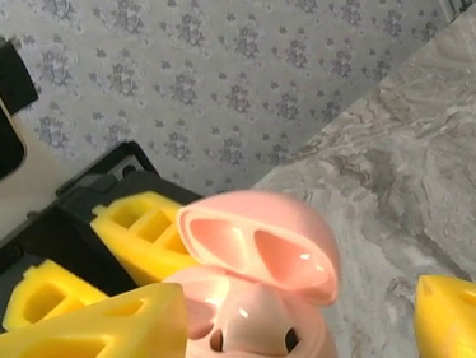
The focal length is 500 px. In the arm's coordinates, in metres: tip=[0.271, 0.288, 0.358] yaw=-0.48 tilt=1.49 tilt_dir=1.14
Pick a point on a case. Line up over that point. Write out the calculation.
Case: pixel (262, 349)
Spot straight below the gripper: (325, 334)
Offset right in the image ≈ -0.012 m
Offset up in the image ≈ -0.003 m
Image right, in the arm's axes = (cos(yaw), sin(yaw)) = (cos(-0.48), sin(-0.48)) = (0.887, -0.462)
Image up, in the arm's axes = (-sin(yaw), cos(yaw)) = (0.462, 0.887)
Move = offset right × image right + offset up × image up = -0.012 × (0.887, -0.462) + (-0.003) × (0.462, 0.887) = (-0.012, 0.003) m
New position = tip + move = (0.271, 0.288) + (-0.012, 0.003) = (0.259, 0.291) m
Length of the move = √((-0.012)² + 0.003²) = 0.012 m
Lined up before moving (within 0.02 m)? 0.012 < 0.02, so yes
